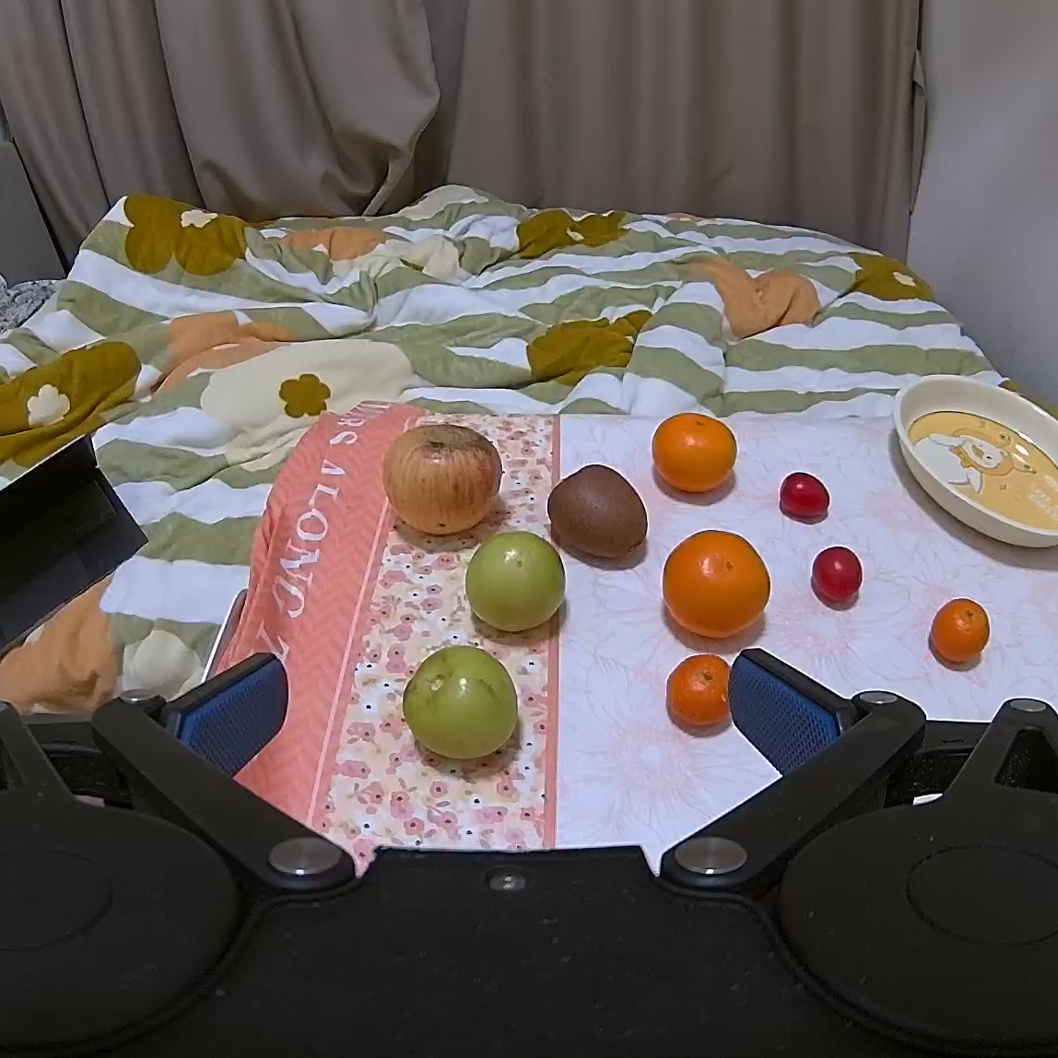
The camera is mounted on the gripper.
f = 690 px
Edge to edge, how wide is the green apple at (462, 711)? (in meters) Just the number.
0.052
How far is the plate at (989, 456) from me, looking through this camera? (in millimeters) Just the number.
472
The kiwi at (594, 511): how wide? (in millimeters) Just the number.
58
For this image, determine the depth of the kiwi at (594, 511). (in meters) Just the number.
0.402
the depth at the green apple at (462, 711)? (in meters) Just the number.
0.296
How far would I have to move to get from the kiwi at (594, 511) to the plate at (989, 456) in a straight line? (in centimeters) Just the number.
35.9
